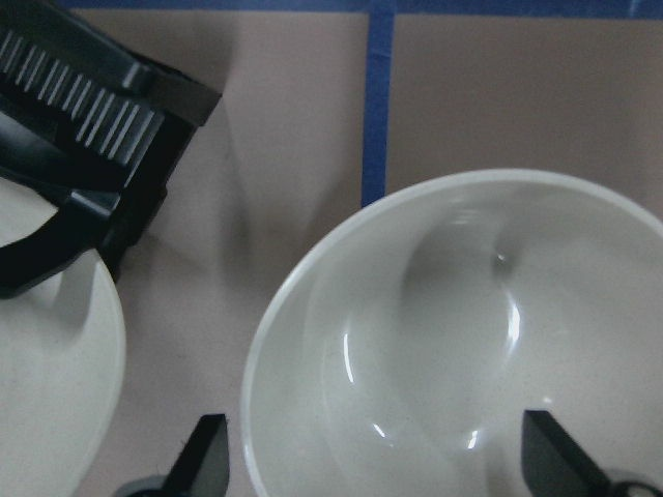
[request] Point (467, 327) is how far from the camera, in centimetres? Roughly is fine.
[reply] 21 centimetres.
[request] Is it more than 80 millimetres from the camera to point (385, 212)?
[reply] yes
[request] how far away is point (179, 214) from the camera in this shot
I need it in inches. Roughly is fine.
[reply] Looks like 8 inches.
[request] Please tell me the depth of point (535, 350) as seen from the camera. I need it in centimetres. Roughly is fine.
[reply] 21 centimetres from the camera.
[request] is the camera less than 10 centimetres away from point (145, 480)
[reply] no
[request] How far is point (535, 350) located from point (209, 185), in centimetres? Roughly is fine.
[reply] 16 centimetres
